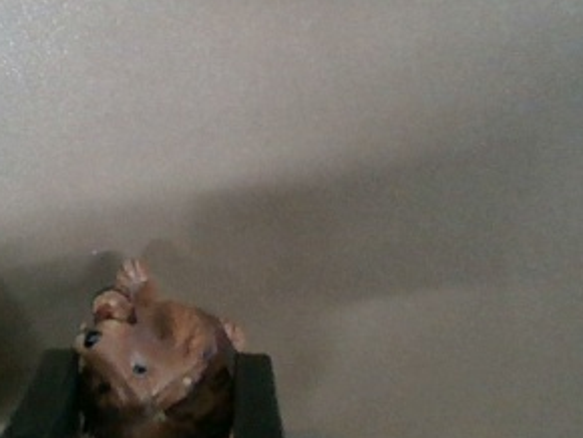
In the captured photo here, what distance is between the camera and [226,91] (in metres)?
0.210

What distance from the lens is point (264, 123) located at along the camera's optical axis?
21.3 centimetres

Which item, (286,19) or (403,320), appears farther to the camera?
(403,320)

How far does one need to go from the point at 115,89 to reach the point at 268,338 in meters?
0.084

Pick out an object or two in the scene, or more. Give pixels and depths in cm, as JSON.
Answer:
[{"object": "tiny reddish-brown lion statue", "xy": [157, 388], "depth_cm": 14.6}]

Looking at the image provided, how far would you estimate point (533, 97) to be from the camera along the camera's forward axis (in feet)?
0.712

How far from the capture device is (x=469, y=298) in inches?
9.14

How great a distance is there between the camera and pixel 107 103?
0.683 ft

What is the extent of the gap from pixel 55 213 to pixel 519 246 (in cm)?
13.1

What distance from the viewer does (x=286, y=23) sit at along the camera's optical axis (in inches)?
8.11

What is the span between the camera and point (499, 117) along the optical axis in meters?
0.218

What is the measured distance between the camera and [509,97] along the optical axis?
0.216 m

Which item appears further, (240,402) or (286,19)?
(286,19)

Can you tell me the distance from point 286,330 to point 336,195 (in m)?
0.042

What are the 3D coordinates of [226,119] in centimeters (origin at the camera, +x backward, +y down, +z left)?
(-21.2, -2.7, 1.8)

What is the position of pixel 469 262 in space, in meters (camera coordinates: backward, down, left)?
(-0.229, 0.012, -0.049)

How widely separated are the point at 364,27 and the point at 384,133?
0.097ft

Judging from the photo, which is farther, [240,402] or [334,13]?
[334,13]
